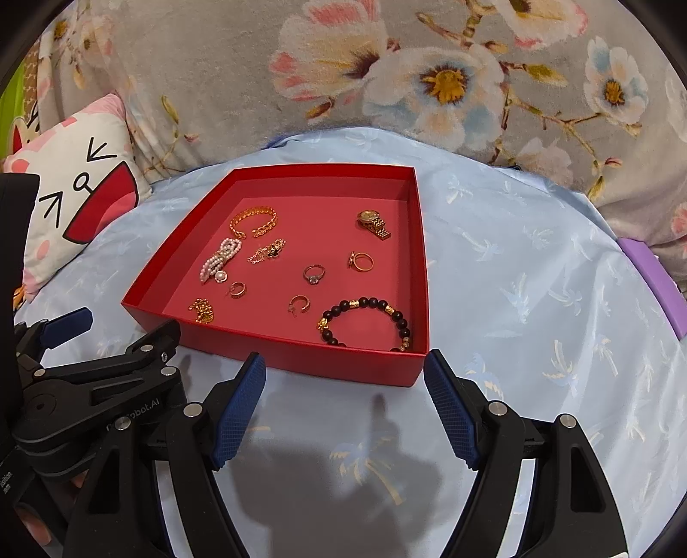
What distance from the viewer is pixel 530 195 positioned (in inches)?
11.80

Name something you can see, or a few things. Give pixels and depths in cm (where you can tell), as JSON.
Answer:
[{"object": "cat-face cushion", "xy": [69, 193]}, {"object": "dark bead bracelet", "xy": [365, 321]}, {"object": "shallow red tray", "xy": [301, 359], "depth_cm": 15.9}, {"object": "gold watch", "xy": [374, 223], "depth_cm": 27.0}, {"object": "grey floral blanket", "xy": [301, 86], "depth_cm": 31.6}, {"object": "gold chain bangle", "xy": [253, 221]}]

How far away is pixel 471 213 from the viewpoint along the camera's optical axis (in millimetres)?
291

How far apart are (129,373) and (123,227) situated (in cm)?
40.5

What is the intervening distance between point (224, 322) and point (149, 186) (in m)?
0.452

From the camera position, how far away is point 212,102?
334mm

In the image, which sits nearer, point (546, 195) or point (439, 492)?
point (439, 492)

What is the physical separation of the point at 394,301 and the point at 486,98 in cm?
34.0

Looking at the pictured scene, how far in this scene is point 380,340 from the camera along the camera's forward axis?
0.197 meters

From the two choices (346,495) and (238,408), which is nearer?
(238,408)

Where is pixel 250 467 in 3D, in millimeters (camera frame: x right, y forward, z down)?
(-60, 132, 112)

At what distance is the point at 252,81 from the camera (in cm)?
30.7

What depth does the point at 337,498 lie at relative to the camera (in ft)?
0.395

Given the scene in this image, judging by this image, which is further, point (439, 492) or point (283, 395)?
point (283, 395)

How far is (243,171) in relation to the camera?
0.318 metres

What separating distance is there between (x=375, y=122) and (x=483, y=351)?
364mm

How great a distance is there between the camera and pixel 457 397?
0.251 ft

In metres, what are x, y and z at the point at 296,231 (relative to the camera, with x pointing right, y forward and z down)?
(-0.053, 0.288, -0.064)
